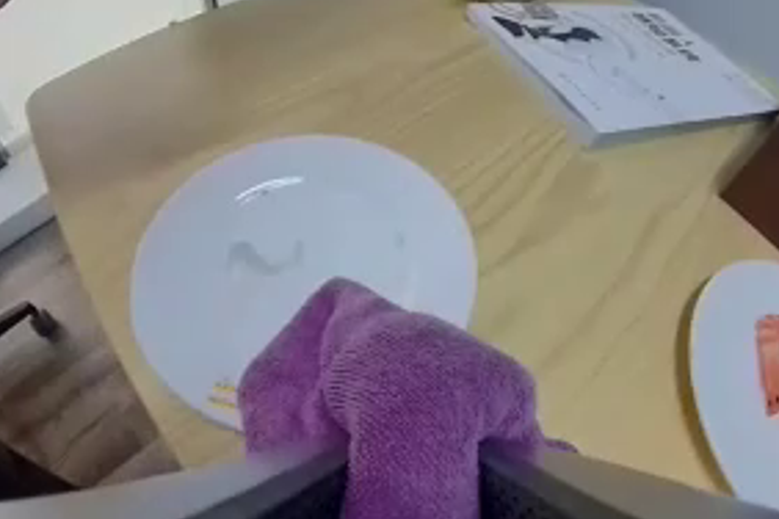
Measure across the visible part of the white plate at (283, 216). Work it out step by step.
Real size ≈ 15.9 cm
Opposite edges: (136, 333), (449, 193)
Apparent size = √((449 − 136)² + (333 − 193)²) = 343 px
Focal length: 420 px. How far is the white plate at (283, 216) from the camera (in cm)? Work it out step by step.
Distance = focal length × real size ÷ apparent size = 420 × 15.9 ÷ 343 = 19.5 cm
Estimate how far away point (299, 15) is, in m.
0.333
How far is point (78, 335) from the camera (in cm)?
86.0
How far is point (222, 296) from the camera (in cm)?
17.1
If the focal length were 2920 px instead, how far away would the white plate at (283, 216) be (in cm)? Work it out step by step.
Distance = focal length × real size ÷ apparent size = 2920 × 15.9 ÷ 343 = 135.4 cm
